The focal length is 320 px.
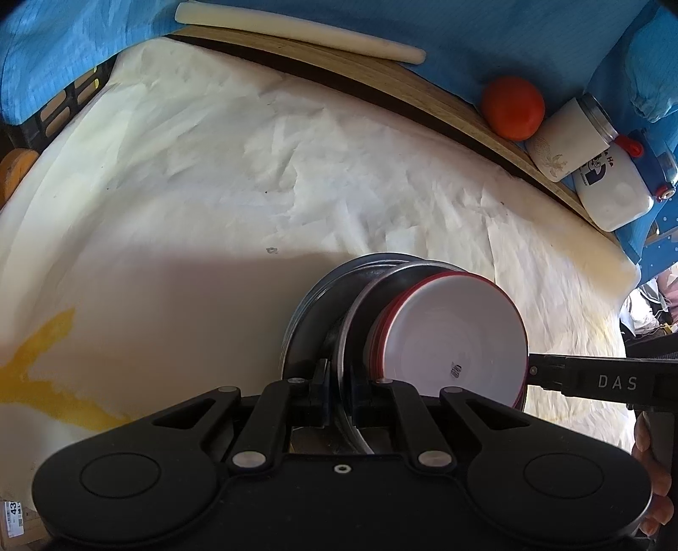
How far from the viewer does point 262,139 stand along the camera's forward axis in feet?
0.77

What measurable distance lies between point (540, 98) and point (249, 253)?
1.035ft

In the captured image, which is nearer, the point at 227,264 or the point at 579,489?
the point at 579,489

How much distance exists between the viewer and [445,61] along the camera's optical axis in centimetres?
25.2

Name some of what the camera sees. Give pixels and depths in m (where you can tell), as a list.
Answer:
- white bottle [614, 186]
- paper-covered table [211, 178]: 0.204 m
- tomato [513, 108]: 0.237 m
- wooden board [381, 80]: 0.234 m
- white cup [569, 138]: 0.239 m
- white rod [296, 31]: 0.197 m

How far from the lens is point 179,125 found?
211 mm

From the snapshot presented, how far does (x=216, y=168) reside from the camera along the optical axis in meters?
0.21

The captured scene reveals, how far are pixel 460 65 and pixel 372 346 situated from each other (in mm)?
304

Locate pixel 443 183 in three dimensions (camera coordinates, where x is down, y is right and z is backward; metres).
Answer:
(-0.112, 0.104, -0.302)

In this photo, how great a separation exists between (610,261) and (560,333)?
19.5 cm

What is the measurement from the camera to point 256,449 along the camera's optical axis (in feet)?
0.20

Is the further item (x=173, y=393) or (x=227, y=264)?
(x=227, y=264)

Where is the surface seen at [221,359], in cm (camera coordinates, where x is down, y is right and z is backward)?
(3.8, -6.7, -16.7)

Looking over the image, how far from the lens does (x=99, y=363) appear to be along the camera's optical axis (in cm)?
13.1

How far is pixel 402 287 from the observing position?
158 mm

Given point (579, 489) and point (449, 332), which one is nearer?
point (579, 489)

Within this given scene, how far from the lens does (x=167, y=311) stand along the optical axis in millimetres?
160

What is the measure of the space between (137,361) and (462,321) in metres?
0.17
